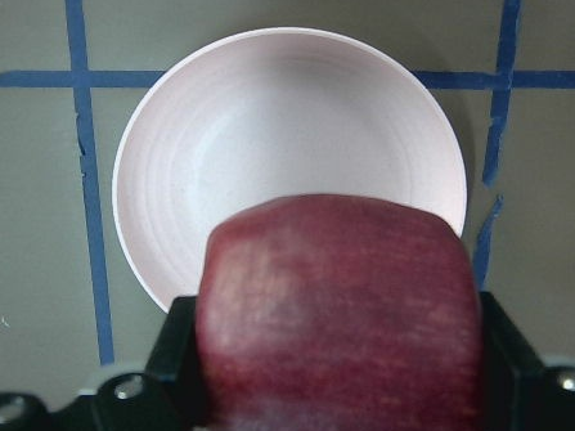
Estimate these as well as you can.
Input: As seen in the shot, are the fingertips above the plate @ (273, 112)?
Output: no
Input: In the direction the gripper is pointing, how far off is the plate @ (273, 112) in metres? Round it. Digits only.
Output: 0.20
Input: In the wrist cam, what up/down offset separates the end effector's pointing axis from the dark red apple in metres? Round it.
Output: up by 0.02
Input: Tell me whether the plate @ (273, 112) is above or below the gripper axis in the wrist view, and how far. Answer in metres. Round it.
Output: up by 0.04
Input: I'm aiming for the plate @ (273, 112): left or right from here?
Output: left
